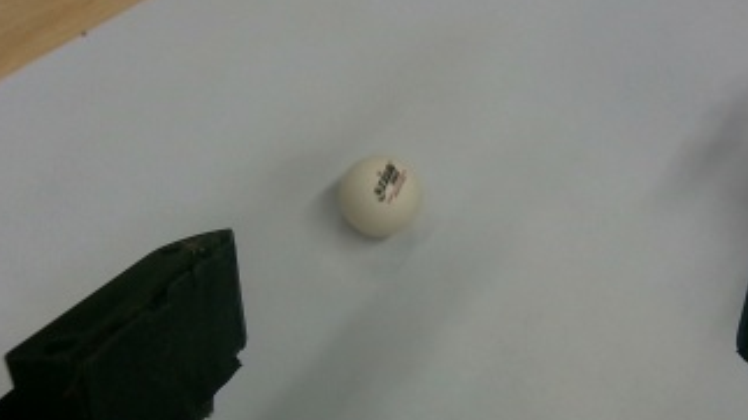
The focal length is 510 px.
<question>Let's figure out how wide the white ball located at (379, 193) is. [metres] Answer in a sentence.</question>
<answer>The width of the white ball located at (379, 193) is 0.037 metres.</answer>
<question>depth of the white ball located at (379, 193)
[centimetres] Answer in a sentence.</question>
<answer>Measured from the camera, the white ball located at (379, 193) is 23.0 centimetres away.</answer>
